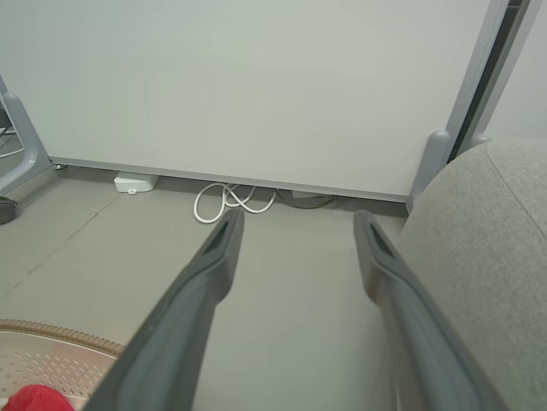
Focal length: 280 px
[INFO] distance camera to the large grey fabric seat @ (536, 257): 15.0 cm.
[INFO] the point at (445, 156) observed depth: 54.8 cm.
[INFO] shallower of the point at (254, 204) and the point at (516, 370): The point at (516, 370).
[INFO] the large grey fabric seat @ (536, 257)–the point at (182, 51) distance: 59.3 cm.
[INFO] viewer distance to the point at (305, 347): 44.0 cm.
